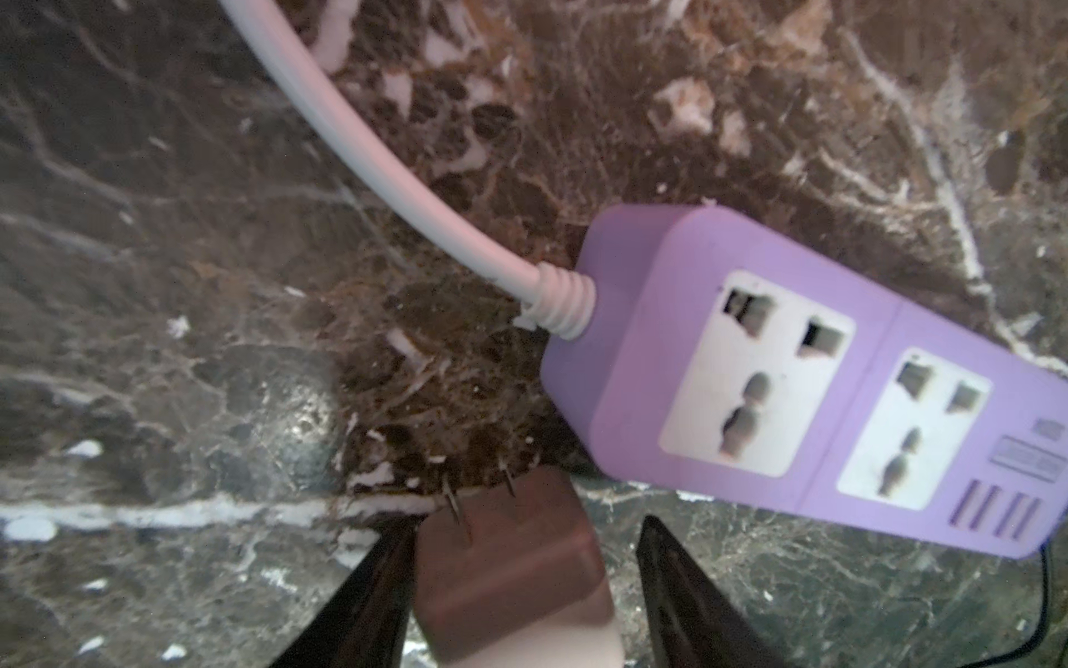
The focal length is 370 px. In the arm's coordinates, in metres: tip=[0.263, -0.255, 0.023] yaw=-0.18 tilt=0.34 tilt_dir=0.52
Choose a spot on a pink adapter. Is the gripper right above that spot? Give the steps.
Pink adapter: at (509, 579)
Going straight down, the gripper lands at: (524, 536)
Offset right in the picture: about -0.007 m
Offset up in the picture: about 0.007 m (as if seen from straight overhead; perspective puts the point's pixel below the landing spot)
Picture right, in the arm's axes = (cos(yaw), sin(yaw)) = (cos(-0.18), sin(-0.18)) = (0.984, -0.179)
Picture up, in the arm's axes = (-sin(yaw), cos(yaw)) = (0.179, 0.984)
Move = offset right * picture right + offset up * picture up = -0.007 * (0.984, -0.179) + 0.007 * (0.179, 0.984) = (-0.006, 0.008) m
Goal = tip + move = (0.263, -0.255) + (-0.006, 0.008) = (0.257, -0.247) m
Distance to move = sqrt((-0.006)^2 + 0.008^2) = 0.010 m
Lined up (within 0.02 m)? 0.010 < 0.02, so yes
